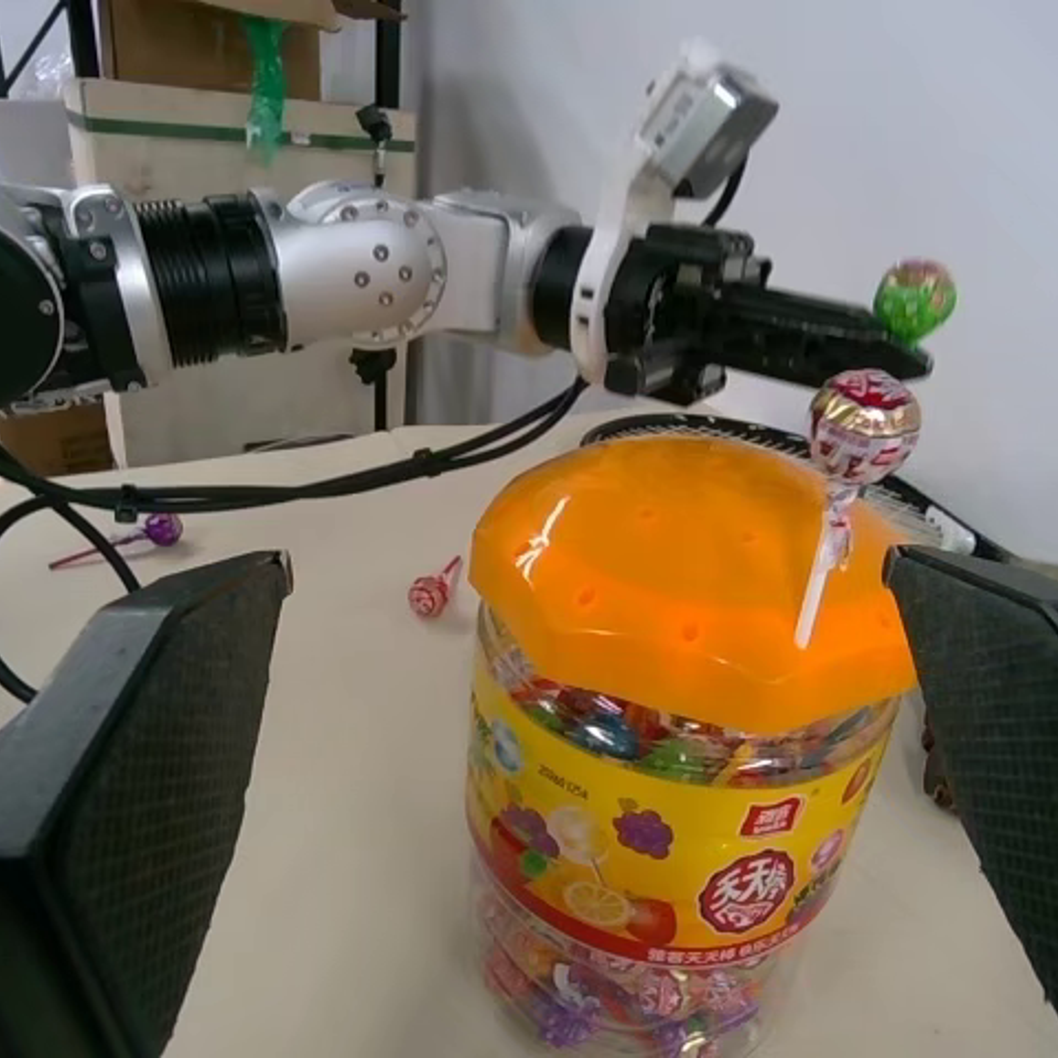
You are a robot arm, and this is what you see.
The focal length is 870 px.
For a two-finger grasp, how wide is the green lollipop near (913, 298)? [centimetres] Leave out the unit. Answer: 2.4
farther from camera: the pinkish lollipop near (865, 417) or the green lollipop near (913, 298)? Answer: green lollipop
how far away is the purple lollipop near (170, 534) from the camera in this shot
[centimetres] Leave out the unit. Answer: 57.7
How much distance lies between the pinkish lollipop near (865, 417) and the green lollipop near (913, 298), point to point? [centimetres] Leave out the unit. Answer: 9.9
